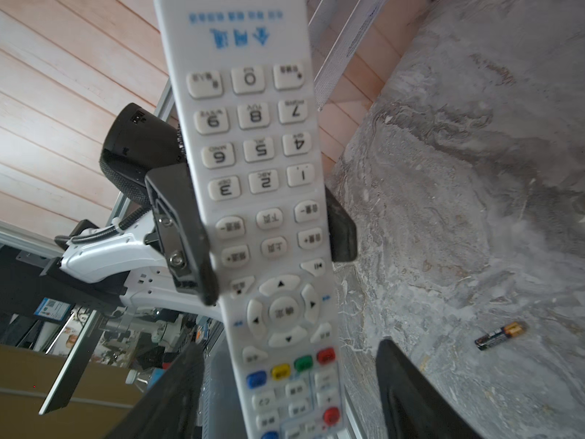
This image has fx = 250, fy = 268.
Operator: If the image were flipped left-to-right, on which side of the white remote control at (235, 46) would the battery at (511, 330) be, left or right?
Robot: left
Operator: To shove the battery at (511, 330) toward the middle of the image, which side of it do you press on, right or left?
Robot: right
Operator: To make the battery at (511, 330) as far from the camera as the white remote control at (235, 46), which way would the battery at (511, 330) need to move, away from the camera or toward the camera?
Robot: toward the camera
